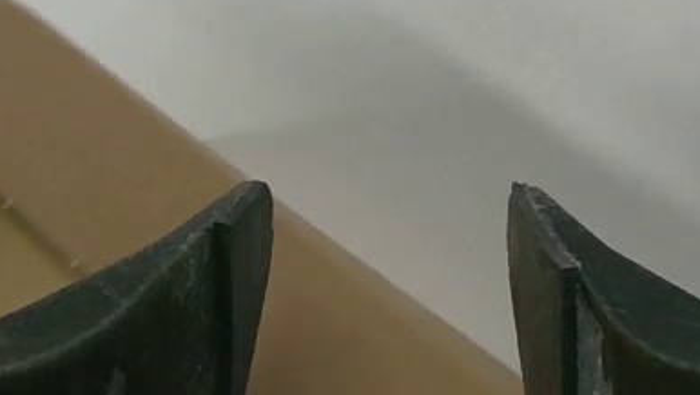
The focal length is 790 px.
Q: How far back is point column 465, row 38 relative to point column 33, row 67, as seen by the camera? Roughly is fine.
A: 16 cm
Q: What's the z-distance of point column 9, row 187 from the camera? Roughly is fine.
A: 19 cm
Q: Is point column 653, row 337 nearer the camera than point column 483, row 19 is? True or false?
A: true
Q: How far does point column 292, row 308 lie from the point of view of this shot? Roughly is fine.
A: 19 cm
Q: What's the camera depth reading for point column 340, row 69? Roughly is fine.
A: 39 cm
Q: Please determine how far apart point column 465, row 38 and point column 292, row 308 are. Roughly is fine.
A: 23 cm
